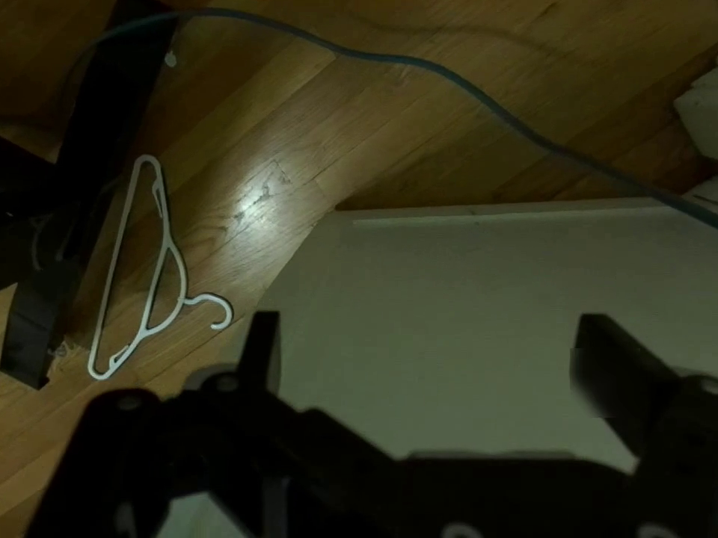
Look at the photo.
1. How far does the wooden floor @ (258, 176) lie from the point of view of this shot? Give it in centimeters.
It's roughly 83.5 cm from the lens.
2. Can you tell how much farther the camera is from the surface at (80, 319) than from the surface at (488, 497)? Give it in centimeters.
Close to 85.2 cm.
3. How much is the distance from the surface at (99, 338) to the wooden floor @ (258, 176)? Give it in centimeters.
Straight line: 42.3 cm.
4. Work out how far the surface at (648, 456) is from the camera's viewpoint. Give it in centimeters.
Approximately 9.1 cm.
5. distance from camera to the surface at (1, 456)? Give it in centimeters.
Maybe 105.9 cm.
